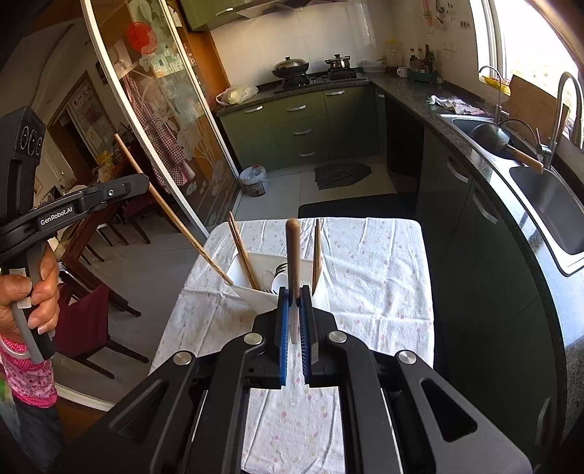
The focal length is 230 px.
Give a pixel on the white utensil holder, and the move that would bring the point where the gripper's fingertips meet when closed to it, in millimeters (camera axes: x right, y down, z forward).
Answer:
(256, 266), offset (-57, 6, 236)

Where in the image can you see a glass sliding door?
(164, 109)

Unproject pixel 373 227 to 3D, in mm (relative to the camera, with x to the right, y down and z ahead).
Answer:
(205, -32, 525)

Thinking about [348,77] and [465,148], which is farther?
[348,77]

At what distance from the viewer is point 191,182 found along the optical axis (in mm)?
1313

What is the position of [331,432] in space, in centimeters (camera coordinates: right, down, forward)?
(6.9, 31.8, 26.7)

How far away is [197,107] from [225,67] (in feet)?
2.54

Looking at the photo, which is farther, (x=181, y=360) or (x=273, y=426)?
(x=273, y=426)

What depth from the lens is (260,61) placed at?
64.90 inches

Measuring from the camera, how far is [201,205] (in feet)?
4.63

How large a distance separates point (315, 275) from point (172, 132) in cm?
132.8

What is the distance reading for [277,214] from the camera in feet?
5.79

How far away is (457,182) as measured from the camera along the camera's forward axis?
59.7 cm

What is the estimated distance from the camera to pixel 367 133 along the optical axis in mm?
1681

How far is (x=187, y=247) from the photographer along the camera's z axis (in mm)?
1792

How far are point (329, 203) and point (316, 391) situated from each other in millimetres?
1489

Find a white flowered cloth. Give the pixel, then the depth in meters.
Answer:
[365,263], 0.468 meters

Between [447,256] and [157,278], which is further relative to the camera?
[157,278]

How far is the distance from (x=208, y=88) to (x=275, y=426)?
2.14 metres

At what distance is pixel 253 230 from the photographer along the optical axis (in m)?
0.63
